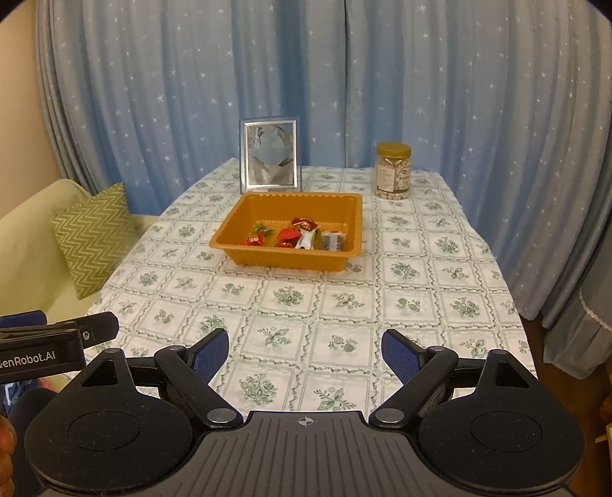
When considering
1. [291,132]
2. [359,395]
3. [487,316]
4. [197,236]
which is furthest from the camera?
[291,132]

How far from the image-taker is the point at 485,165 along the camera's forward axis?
893 mm

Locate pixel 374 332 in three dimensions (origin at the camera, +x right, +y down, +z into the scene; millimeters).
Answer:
(102, 101, 407)

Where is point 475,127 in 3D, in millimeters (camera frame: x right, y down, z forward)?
(618, -497, 818)

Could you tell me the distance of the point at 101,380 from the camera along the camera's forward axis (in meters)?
0.066

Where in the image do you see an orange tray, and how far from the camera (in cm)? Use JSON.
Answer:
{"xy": [354, 218], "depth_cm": 55.2}

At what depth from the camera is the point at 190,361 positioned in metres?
0.089

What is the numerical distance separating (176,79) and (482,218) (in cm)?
134.5

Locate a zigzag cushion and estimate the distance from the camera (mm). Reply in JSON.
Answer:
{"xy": [94, 237], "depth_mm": 936}

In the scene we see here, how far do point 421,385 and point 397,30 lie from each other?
3.382ft

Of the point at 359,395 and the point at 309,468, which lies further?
the point at 359,395

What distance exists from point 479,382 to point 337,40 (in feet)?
3.117

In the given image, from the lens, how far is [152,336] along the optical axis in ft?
1.373

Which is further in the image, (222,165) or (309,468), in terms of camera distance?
(222,165)

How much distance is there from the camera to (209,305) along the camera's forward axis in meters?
0.471

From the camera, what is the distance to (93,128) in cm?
100.2

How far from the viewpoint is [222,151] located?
3.368 feet

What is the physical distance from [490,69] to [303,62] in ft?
2.174

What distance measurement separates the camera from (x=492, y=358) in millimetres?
75

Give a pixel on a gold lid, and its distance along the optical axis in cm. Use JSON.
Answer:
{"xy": [394, 150], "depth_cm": 66.0}
